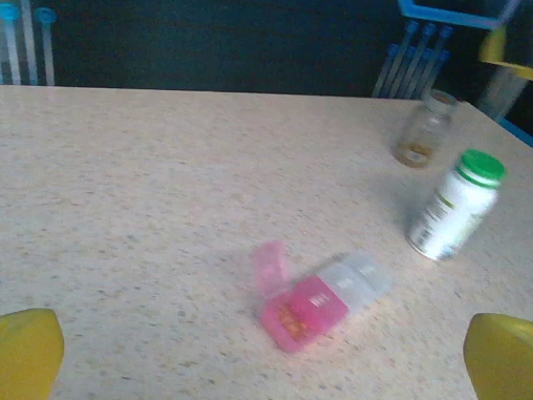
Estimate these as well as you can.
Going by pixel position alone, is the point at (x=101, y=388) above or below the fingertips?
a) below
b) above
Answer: a)
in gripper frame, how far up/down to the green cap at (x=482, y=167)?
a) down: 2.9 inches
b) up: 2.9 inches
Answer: a)
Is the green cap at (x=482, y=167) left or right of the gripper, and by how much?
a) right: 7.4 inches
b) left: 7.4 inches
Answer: a)
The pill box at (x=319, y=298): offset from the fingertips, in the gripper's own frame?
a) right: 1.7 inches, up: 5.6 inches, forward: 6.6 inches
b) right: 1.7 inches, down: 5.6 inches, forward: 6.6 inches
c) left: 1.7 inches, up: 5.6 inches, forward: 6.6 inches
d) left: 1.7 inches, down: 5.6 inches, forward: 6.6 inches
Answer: b)
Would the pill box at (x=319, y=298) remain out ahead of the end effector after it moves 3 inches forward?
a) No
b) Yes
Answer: b)
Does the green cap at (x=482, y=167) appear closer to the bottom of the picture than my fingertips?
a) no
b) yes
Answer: a)
